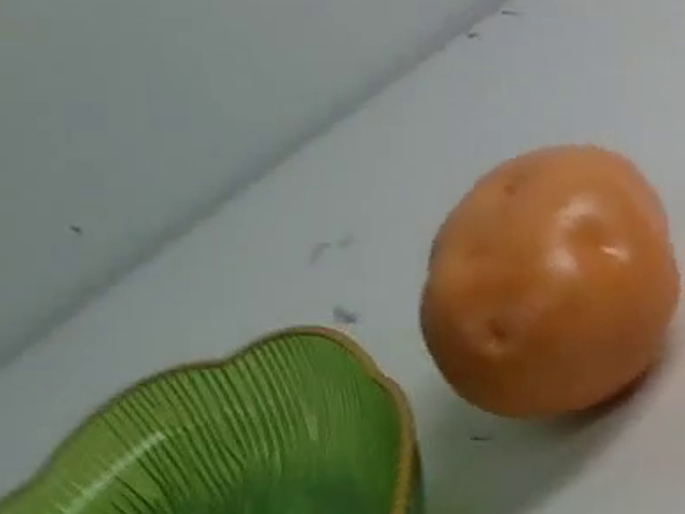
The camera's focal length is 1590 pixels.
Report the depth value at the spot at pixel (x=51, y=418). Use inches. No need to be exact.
Its depth is about 29 inches.
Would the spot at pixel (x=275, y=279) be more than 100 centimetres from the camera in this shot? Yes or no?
no
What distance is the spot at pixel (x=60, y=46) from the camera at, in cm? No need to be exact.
The depth is 76 centimetres.
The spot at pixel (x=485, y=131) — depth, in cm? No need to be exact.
Close to 68 centimetres.
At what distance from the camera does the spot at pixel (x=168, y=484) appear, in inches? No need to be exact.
22 inches from the camera.
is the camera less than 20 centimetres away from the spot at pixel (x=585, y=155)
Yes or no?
no
